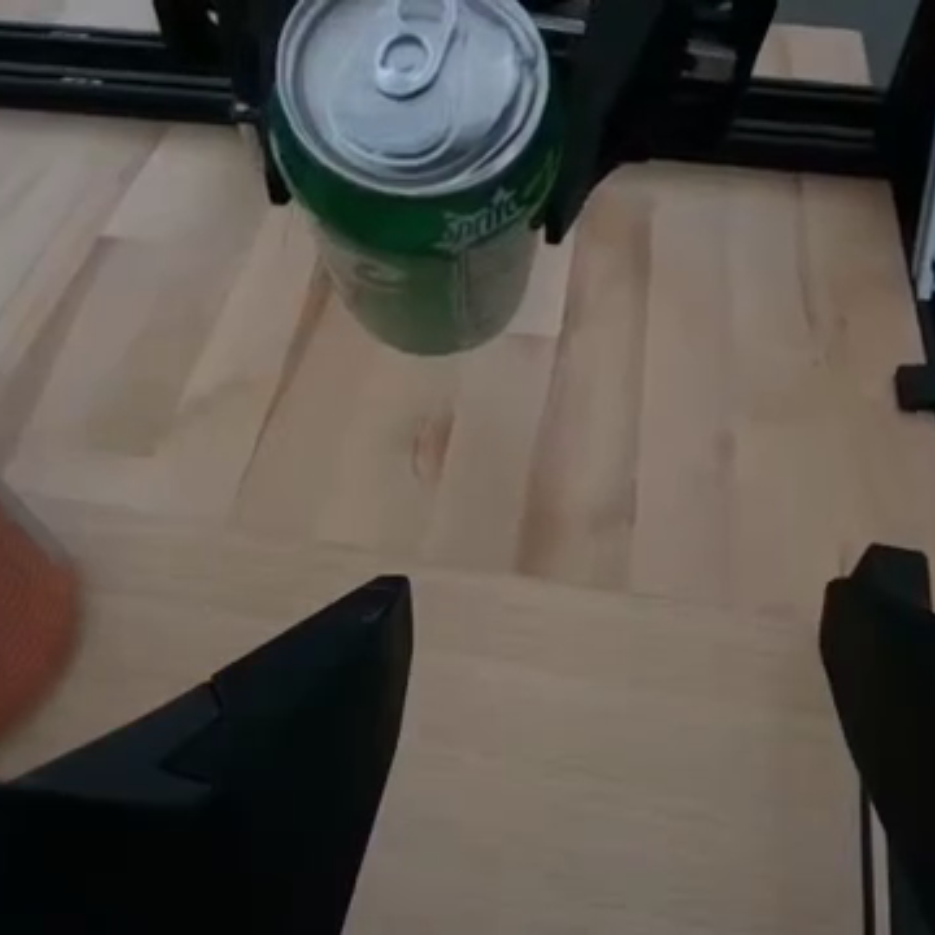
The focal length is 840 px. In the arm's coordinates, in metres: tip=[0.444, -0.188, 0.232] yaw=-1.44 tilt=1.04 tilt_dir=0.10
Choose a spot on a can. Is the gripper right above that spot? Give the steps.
Can: pixel (414, 120)
Spot straight below the gripper: (579, 819)
Gap right in the picture ≈ -0.038 m
Gap up in the picture ≈ 0.114 m
Picture right, in the arm's axes = (cos(yaw), sin(yaw)) = (cos(-1.44), sin(-1.44)) = (0.130, -0.991)
Picture up, in the arm's axes = (-sin(yaw), cos(yaw)) = (0.991, 0.130)
Move = gap right · picture right + gap up · picture up = -0.038 · (0.130, -0.991) + 0.114 · (0.991, 0.130) = (0.108, 0.052) m
Target = tip + move = (0.444, -0.188) + (0.108, 0.052) = (0.552, -0.136) m
Distance to move = √(0.108² + 0.052²) = 0.120 m
Lined up (within 0.02 m)? 0.120 ≥ 0.02, so no
